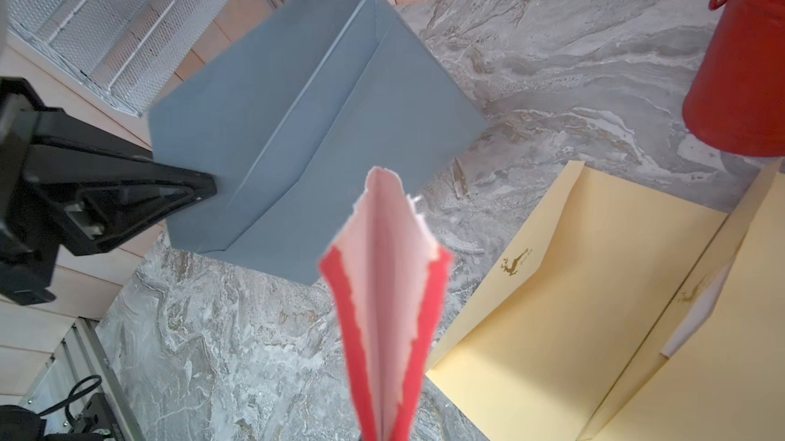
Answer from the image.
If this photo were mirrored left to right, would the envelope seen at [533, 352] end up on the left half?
yes
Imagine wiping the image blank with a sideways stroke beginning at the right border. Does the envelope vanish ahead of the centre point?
yes
